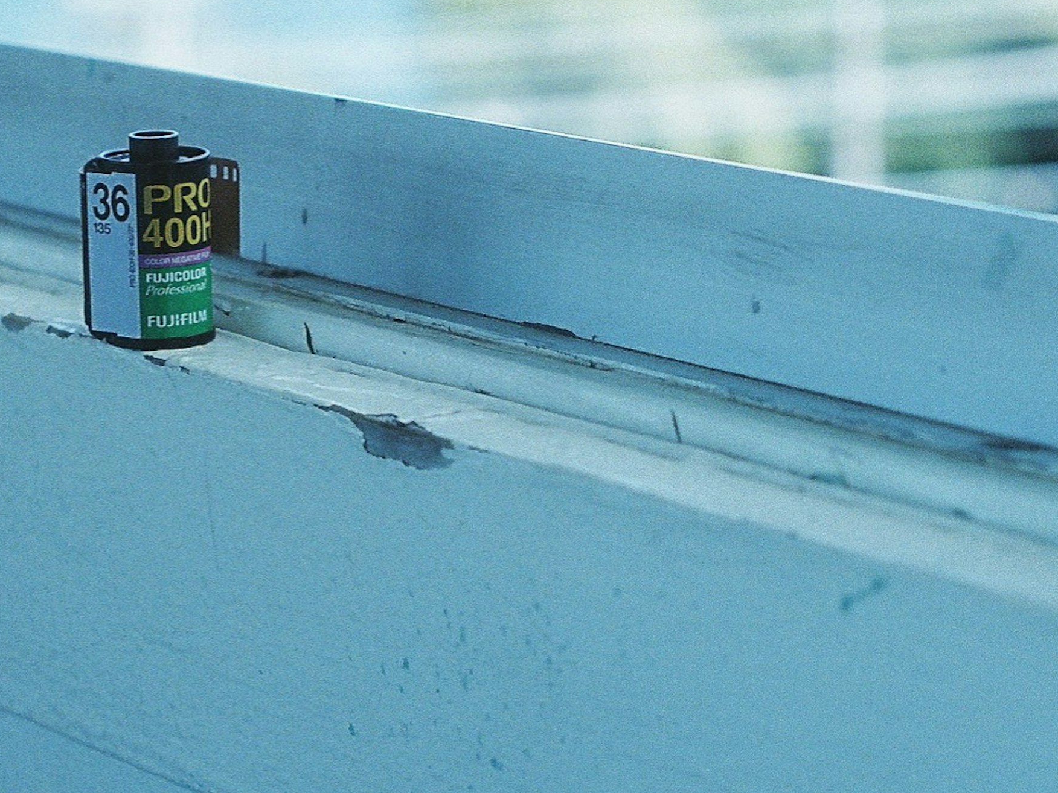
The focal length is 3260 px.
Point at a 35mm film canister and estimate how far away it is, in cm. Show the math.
Pixel: (155, 241)
Endpoints: (139, 347), (171, 131)
Size in pixels = √((171 − 139)² + (347 − 131)²) = 218 px
Real size ≈ 4.8 cm
Distance from the camera = focal length × real size / size in pixels = 3260 × 4.8 / 218 = 71.8 cm
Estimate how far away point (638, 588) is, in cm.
64.1
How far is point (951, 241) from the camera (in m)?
0.644
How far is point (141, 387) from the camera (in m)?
0.724
